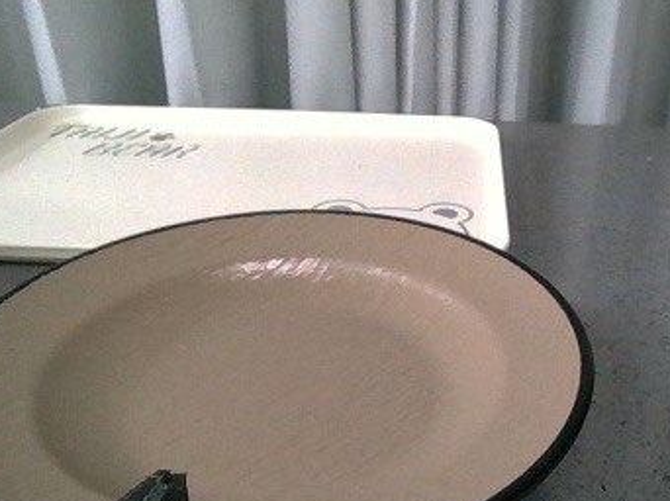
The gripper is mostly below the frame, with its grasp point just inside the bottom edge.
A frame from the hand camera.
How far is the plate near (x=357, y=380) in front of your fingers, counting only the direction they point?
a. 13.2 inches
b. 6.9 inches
b
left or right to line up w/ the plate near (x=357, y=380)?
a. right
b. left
b
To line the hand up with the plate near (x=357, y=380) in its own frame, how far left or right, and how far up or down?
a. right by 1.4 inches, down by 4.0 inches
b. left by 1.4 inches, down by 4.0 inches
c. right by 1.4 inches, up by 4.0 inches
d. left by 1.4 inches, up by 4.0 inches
b
